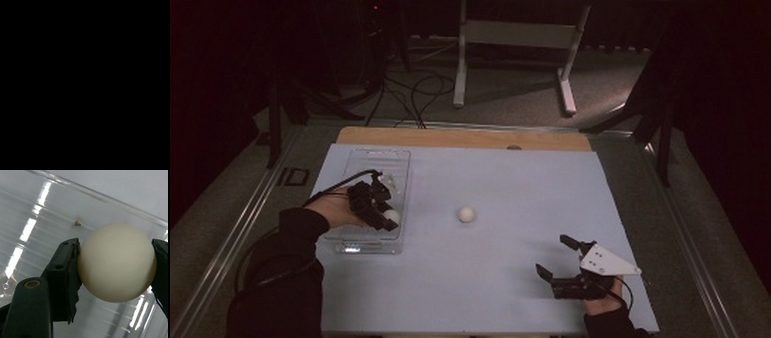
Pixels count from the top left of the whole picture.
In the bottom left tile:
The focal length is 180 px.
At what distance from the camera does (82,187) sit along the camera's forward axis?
0.537 feet

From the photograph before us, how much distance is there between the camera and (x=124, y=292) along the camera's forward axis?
76mm

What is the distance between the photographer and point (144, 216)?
0.161 meters

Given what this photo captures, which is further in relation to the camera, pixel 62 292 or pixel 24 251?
pixel 24 251

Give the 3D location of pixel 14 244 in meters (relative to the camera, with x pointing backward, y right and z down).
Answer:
(-0.166, -0.061, -0.009)

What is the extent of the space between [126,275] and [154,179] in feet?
0.417

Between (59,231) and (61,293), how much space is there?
0.099 metres

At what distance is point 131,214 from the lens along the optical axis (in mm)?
162

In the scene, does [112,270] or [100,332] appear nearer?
[112,270]

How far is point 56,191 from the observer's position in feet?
0.539

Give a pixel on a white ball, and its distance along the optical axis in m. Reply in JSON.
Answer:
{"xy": [117, 263], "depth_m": 0.071}

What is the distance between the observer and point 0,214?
166 millimetres

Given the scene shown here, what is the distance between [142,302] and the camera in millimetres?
161

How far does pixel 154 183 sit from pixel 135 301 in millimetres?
109

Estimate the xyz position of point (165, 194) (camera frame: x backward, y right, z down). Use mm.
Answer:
(-160, 74, -54)

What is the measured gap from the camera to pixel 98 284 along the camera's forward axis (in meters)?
0.075

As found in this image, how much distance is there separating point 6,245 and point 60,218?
0.053 m
